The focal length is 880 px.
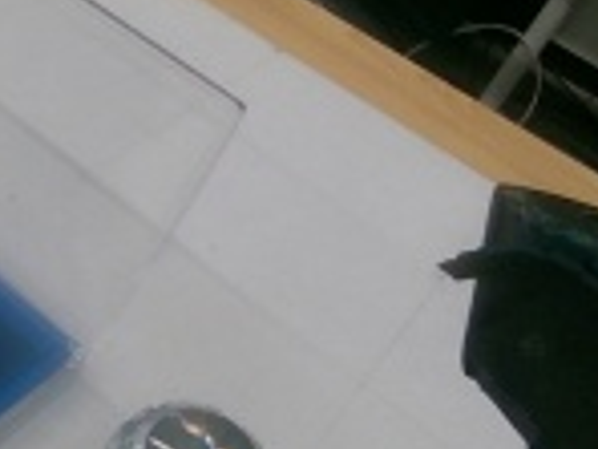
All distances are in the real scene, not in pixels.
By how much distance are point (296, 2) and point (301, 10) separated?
10mm

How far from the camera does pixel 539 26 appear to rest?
1.706m

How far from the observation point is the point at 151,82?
0.232 m

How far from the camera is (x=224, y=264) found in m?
0.315

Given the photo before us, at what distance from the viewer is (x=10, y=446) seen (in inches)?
8.99

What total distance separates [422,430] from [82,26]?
6.52 inches

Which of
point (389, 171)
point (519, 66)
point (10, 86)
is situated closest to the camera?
point (10, 86)

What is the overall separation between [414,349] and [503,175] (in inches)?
6.44

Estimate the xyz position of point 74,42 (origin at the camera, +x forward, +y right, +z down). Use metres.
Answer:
(0.237, -0.062, -0.051)

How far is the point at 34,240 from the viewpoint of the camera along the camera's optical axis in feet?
0.842

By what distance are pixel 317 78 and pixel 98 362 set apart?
0.695 feet

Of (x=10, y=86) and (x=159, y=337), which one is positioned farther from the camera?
(x=159, y=337)

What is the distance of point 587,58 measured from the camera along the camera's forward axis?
1.738m

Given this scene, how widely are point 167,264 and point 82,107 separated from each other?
3.17 inches

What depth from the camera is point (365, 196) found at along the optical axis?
0.378 m

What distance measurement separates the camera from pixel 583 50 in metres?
1.733

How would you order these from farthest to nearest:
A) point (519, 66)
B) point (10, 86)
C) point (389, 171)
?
point (519, 66), point (389, 171), point (10, 86)

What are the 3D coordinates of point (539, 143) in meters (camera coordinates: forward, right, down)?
(0.503, 0.120, -0.043)

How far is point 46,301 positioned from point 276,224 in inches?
4.30

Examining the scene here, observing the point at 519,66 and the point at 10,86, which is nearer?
the point at 10,86

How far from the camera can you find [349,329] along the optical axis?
318 millimetres

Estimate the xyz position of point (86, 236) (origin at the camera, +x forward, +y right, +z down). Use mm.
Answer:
(250, -61, 4)
